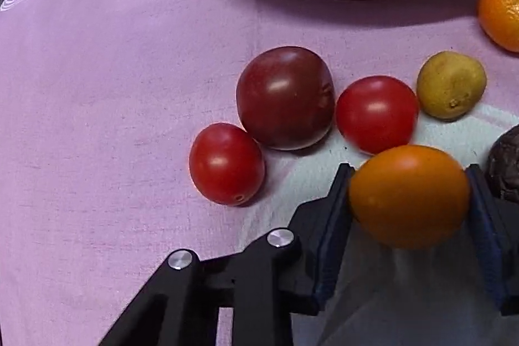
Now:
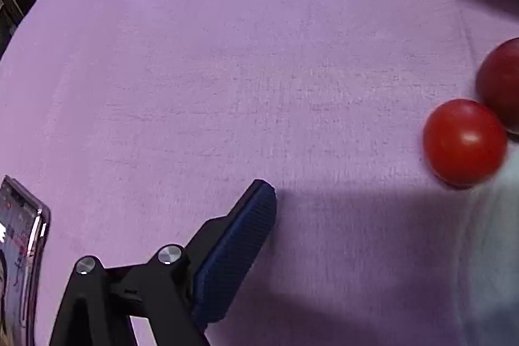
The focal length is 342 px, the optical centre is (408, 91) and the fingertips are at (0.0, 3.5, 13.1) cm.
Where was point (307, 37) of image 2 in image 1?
[136, 76]
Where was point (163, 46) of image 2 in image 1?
[47, 101]
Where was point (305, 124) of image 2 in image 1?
[129, 158]
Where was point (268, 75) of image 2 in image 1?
[107, 117]
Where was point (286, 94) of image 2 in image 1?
[118, 133]
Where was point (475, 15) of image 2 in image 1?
[272, 29]
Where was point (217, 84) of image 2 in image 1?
[77, 131]
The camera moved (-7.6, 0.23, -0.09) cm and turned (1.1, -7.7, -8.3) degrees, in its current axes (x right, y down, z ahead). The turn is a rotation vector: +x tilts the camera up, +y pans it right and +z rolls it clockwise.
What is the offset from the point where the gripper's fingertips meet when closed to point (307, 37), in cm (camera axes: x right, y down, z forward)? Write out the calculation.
Same point in image 1: (136, 76)
Lens distortion: too large to triangulate
Estimated depth ≈ 16.2 cm
Right of the camera ≈ -5.0 cm
Down from the camera ≈ -2.7 cm
From the fingertips = (right, down, depth) - fingertips = (-5.0, -2.7, 16.2) - (0.0, 3.5, 13.1) = (-5.0, -6.2, 3.1) cm
If I closed now, would that point be between the fingertips? no
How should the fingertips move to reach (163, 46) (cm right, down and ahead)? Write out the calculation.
Same point in image 1: (47, 101)
Lens distortion: too large to triangulate
Estimated depth ≈ 15.7 cm
Right of the camera ≈ -13.9 cm
Down from the camera ≈ -2.5 cm
From the fingertips = (right, down, depth) - fingertips = (-13.9, -2.5, 15.7) - (0.0, 3.5, 13.1) = (-13.9, -6.0, 2.6) cm
If I closed now, would that point be between the fingertips? no
